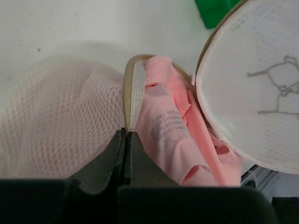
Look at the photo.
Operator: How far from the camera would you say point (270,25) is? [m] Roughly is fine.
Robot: 0.19m
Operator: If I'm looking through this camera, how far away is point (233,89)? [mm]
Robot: 214mm
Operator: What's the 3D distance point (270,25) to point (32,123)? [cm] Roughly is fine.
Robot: 21cm
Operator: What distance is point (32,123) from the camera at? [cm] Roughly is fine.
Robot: 22cm
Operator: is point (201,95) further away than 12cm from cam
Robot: yes
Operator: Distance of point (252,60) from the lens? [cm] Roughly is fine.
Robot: 20cm
